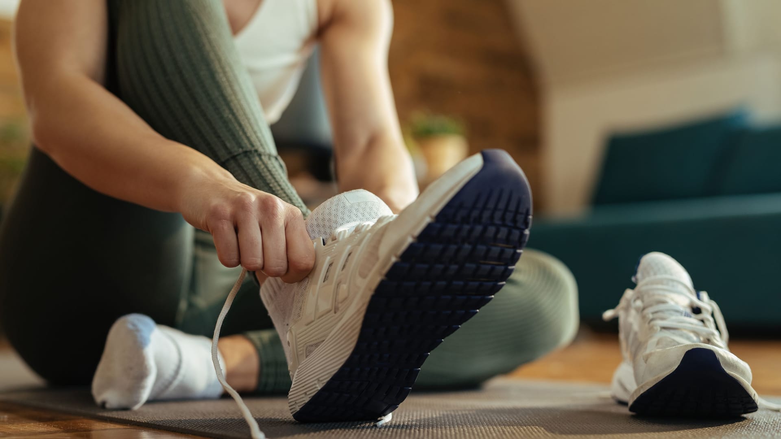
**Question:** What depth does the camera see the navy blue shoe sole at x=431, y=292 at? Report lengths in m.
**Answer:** The depth is 0.829m.

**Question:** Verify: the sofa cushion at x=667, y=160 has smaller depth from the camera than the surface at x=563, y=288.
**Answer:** No

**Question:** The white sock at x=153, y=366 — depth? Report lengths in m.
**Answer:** It's roughly 1.069m from the lens.

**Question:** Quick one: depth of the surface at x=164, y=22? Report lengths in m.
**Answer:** The camera is 1.009m from the surface at x=164, y=22.

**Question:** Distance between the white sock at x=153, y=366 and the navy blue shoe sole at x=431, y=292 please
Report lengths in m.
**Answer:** They're about 0.364m apart.

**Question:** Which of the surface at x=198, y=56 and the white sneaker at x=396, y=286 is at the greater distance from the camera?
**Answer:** The surface at x=198, y=56 lies farther out.

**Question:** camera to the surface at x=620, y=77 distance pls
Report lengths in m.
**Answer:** Roughly 3.980m from the viewpoint.

